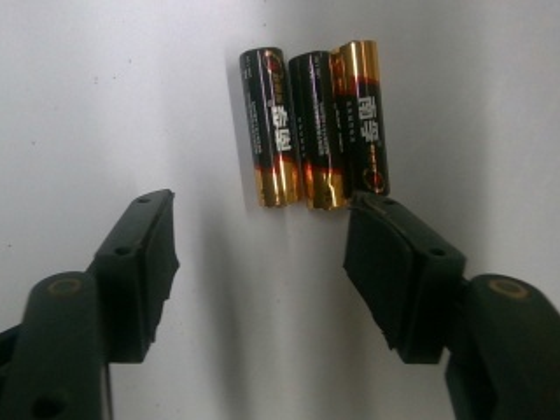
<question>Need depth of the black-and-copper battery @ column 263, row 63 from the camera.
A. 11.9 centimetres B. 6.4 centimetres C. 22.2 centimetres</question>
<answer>A.</answer>
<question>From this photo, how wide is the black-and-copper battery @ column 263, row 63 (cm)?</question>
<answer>1.2 centimetres.</answer>
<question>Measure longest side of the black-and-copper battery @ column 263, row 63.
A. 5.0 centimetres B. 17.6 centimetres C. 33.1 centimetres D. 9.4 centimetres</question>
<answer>A.</answer>
